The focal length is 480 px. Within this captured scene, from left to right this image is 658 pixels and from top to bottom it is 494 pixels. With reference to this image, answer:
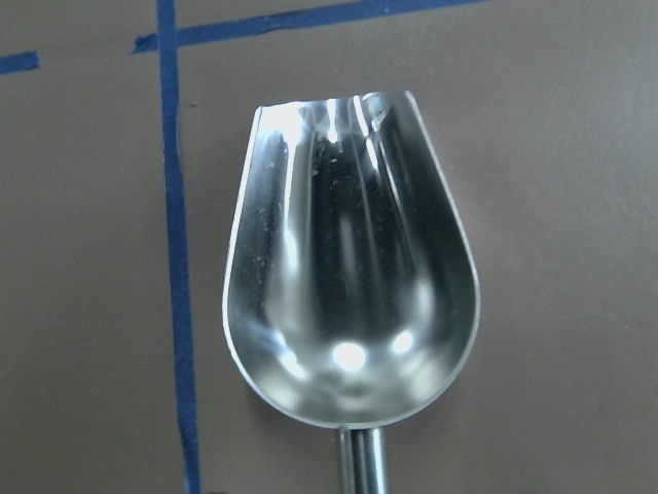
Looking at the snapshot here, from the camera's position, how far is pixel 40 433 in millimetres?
233

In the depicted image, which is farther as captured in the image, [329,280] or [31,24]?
[31,24]

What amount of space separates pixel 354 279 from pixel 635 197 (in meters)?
0.134

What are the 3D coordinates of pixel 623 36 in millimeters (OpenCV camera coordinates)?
(140, -99, 225)

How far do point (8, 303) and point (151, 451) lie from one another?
10.6 centimetres

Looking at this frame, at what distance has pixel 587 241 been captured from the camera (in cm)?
21.7

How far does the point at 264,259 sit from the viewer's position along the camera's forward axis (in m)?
0.219

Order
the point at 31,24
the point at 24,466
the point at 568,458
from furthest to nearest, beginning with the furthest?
1. the point at 31,24
2. the point at 24,466
3. the point at 568,458

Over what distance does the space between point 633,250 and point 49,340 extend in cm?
28.3

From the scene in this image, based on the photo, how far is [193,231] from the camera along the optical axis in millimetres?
236

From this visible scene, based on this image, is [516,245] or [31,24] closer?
[516,245]

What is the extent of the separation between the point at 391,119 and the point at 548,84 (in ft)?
0.251

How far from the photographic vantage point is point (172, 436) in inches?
8.92

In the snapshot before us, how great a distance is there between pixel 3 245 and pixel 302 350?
168 millimetres

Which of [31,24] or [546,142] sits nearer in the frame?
[546,142]

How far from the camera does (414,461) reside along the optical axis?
214 mm

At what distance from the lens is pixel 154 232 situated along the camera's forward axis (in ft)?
0.781

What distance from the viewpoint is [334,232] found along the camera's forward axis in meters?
0.223

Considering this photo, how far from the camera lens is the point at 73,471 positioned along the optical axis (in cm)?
23.0

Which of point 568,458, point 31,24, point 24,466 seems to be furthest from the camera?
point 31,24

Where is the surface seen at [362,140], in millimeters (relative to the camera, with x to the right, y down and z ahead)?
(15, -50, 228)

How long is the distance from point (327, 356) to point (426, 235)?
0.232 ft

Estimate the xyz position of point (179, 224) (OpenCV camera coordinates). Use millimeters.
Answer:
(-75, -10, 237)
